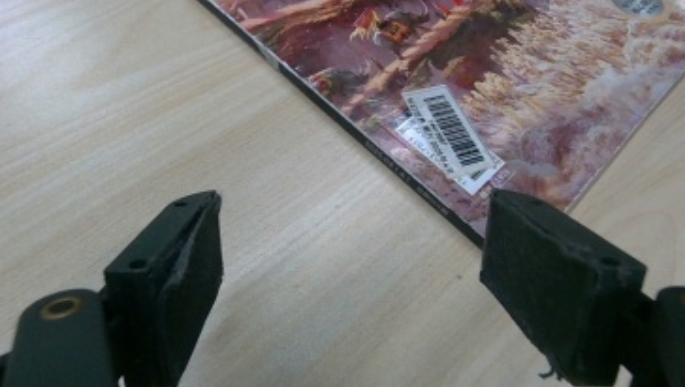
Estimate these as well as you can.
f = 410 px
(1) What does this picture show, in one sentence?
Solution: A black two-fingered gripper is over a light wood-grain surface, with a colourfully illustrated book or magazine bearing barcode stickers lying ahead of it.
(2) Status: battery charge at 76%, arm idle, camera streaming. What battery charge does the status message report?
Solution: The battery charge is reported as 76%.
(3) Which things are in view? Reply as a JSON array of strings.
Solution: ["black gripper fingers", "illustrated book or magazine", "barcode stickers", "light wood-grain surface"]
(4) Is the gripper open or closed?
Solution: The gripper is open.
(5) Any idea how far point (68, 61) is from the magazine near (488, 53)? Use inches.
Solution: 6.8
